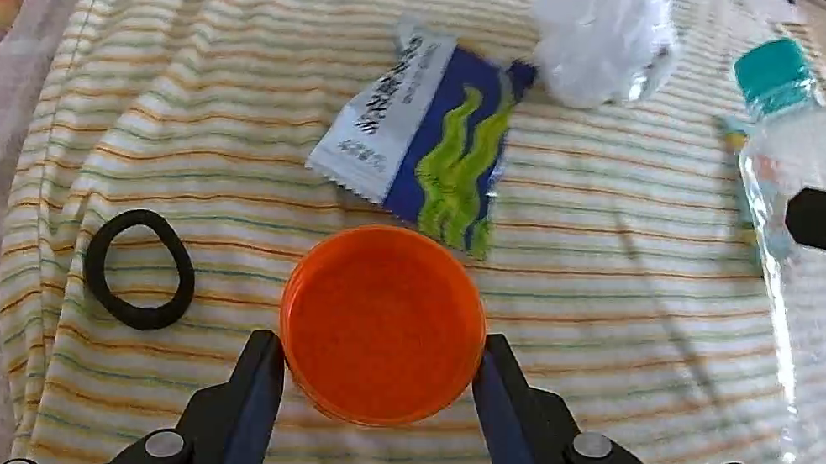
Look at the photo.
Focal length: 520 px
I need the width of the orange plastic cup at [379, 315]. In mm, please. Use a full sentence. A gripper closing on the orange plastic cup at [379, 315] needs an opening of about 46 millimetres.
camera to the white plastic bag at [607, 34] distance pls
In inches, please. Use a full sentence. The range from the camera to the white plastic bag at [607, 34] is 6.7 inches.
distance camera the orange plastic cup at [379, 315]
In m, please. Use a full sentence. The orange plastic cup at [379, 315] is at a depth of 0.118 metres.
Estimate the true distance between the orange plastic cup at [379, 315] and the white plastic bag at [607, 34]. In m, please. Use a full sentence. The straight-line distance between the orange plastic cup at [379, 315] and the white plastic bag at [607, 34] is 0.133 metres.
